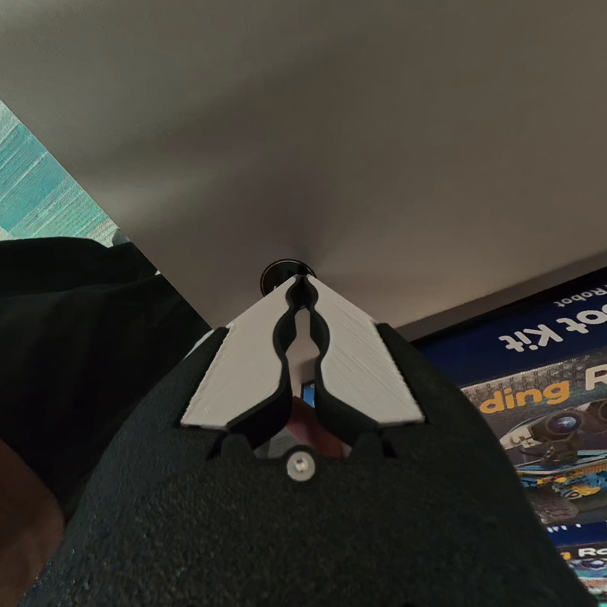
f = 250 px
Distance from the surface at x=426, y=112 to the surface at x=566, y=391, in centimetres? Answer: The segment joining the surface at x=566, y=391 and the surface at x=426, y=112 has a length of 16.8 cm.
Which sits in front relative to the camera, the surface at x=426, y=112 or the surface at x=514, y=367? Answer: Looking at the surface at x=426, y=112 and the surface at x=514, y=367, the camera sits closer to the surface at x=426, y=112.
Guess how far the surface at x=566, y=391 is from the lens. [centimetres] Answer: From the lens, the surface at x=566, y=391 is about 14.5 cm away.
